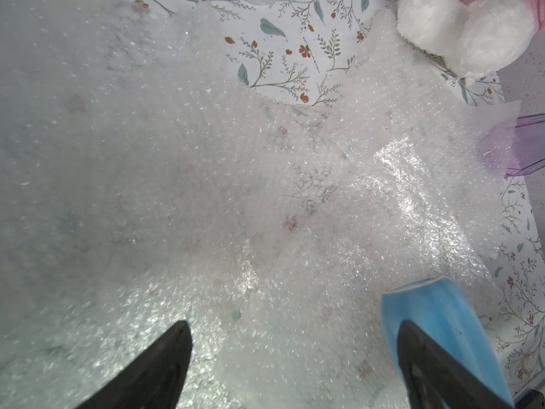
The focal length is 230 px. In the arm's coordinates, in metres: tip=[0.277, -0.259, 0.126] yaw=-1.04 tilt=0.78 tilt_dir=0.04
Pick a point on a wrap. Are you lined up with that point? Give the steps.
Wrap: pixel (199, 177)
Where the gripper would land if lowered straight down: (240, 290)
Offset right in the picture ≈ -0.041 m
Offset up in the picture ≈ 0.092 m
Picture right, in the arm's axes = (cos(yaw), sin(yaw)) = (cos(-1.04), sin(-1.04)) = (0.506, -0.862)
Picture up, in the arm's axes = (-sin(yaw), cos(yaw)) = (0.862, 0.506)
Move = offset right × picture right + offset up × picture up = -0.041 × (0.506, -0.862) + 0.092 × (0.862, 0.506) = (0.059, 0.082) m
New position = tip + move = (0.277, -0.259) + (0.059, 0.082) = (0.336, -0.177) m
Length of the move = √(0.059² + 0.082²) = 0.101 m
Lined up (within 0.02 m)? 0.101 ≥ 0.02, so no
